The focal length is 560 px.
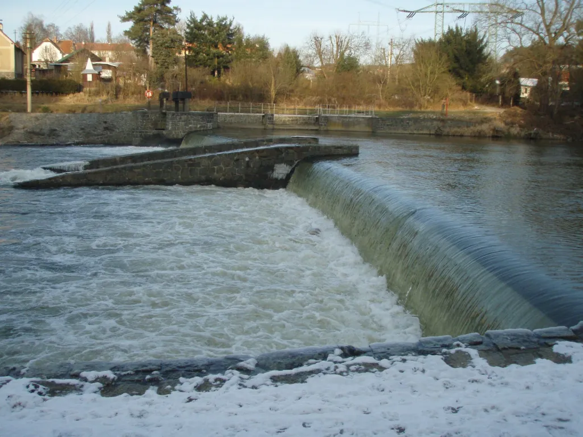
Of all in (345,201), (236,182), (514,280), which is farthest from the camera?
(236,182)

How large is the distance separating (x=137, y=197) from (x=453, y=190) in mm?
7295

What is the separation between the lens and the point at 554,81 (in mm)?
31992

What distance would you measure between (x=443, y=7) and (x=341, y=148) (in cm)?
4316

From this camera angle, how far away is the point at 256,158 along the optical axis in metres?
15.2

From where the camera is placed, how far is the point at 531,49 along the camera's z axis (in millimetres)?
31788

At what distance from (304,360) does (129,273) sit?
4615 millimetres

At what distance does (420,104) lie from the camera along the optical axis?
40.4 meters

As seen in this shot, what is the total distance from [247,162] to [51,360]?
10.4 meters

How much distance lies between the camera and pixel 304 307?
6.98 meters

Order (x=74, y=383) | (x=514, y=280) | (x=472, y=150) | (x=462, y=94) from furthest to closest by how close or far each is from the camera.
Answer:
(x=462, y=94), (x=472, y=150), (x=514, y=280), (x=74, y=383)

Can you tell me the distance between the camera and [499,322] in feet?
16.1

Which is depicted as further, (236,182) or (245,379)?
(236,182)

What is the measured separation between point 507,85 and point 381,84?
43.3 feet

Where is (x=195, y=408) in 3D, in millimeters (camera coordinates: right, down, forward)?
(-579, 1152, 3390)

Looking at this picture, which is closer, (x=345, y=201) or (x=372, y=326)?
(x=372, y=326)

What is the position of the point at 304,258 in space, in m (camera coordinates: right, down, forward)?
(0.21, 0.65, 9.02)

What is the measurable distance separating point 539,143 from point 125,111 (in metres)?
25.4

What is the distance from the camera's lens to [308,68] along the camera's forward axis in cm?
5700

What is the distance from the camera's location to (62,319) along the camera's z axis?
6.33m

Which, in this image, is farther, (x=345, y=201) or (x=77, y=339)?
(x=345, y=201)

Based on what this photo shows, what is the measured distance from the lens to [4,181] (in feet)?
48.0

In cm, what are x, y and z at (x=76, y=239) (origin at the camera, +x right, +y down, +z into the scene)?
(-370, 36, 962)
